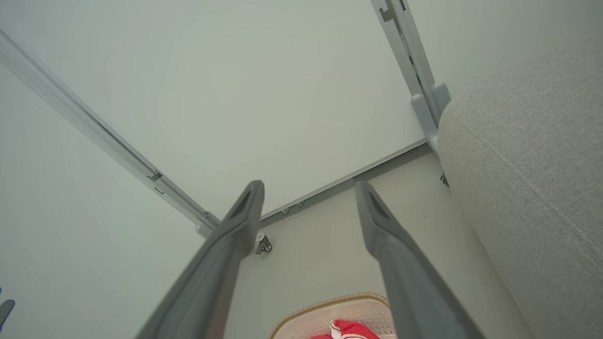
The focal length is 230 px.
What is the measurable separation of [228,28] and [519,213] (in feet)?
2.455

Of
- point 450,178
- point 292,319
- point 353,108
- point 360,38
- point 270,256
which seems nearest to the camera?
point 450,178

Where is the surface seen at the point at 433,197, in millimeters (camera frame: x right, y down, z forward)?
(395, 83, 681)

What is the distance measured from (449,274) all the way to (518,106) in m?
0.392

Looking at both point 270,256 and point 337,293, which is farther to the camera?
point 270,256

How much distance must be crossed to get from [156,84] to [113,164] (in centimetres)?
30.7

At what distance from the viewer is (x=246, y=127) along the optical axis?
811 mm

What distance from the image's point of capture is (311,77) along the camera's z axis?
0.705 m

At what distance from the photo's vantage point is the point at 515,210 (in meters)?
0.245

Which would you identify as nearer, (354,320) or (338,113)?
(354,320)

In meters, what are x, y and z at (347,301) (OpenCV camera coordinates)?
(0.094, 0.261, 0.451)

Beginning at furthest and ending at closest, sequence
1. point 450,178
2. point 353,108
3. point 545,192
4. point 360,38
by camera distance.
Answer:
point 353,108
point 360,38
point 450,178
point 545,192

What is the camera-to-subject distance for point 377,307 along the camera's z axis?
0.432 metres

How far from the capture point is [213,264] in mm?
70

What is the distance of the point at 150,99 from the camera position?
0.776 m

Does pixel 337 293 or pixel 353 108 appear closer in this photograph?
pixel 337 293

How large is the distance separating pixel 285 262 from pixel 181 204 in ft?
1.598

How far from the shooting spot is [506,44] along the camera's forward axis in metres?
0.604

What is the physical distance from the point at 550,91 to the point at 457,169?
15.1 cm

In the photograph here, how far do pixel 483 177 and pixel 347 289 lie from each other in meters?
0.475

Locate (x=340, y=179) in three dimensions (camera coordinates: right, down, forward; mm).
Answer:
(156, 41, 901)

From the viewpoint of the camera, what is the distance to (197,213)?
0.992m

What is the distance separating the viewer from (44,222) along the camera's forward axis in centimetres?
55.5
